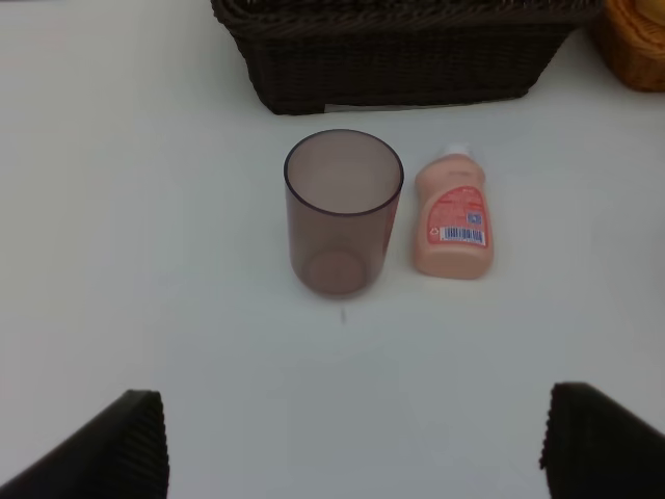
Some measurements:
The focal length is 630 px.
Relative to the camera, the surface at (356, 454) sits at a depth of 358 millimetres.
The surface at (354, 387) lies at roughly 384 millimetres from the camera.
The camera sees the surface at (133, 352) at a depth of 390 millimetres.
Going straight from the surface at (462, 346) to the surface at (31, 400) covers 261 millimetres.
The camera sees the surface at (462, 346) at a depth of 405 millimetres.
The surface at (356, 454) lies at a distance from the surface at (198, 454) of about 88 millimetres.
The surface at (342, 139) appears at a camera distance of 375 millimetres.
